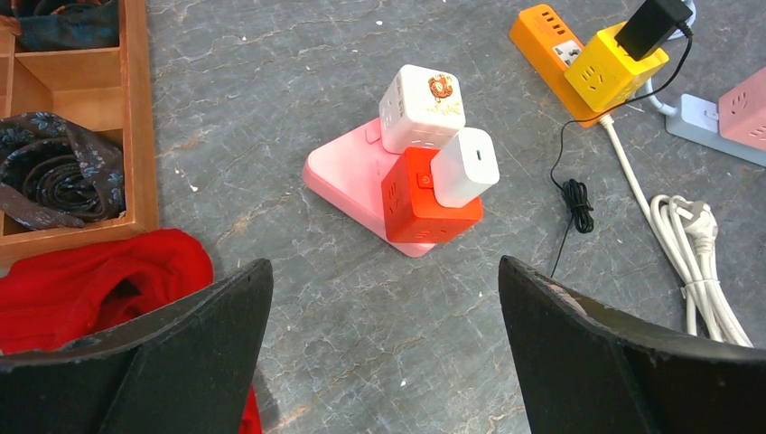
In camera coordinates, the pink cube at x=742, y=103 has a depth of 42.3 cm.
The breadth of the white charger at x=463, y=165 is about 5.0 cm.
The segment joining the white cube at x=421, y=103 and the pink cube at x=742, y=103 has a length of 37.8 cm.
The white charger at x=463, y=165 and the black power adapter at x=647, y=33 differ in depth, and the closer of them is the white charger.
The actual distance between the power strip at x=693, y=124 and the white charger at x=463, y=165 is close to 36.6 cm.
